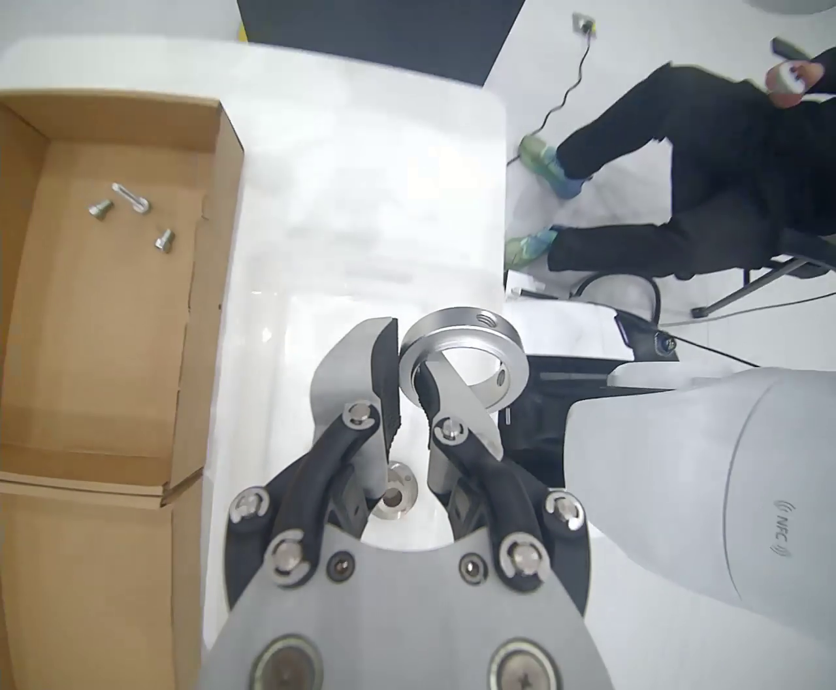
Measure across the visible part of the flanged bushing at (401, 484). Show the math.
Physical size ≈ 5.1 cm
Edge pixels: (389, 519), (408, 466)
Size in the image = √((408 − 389)² + (519 − 466)²) = 56 px
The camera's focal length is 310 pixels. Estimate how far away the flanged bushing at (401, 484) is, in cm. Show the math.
Distance from the camera = focal length × physical size ÷ size in the image = 310 × 5.1 ÷ 56 = 28.2 cm
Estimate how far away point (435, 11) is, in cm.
76.1
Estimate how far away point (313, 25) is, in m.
0.813
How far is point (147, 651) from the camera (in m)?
0.263
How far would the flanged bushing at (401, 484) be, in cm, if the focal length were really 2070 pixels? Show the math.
Distance from the camera = focal length × physical size ÷ size in the image = 2070 × 5.1 ÷ 56 = 188.5 cm
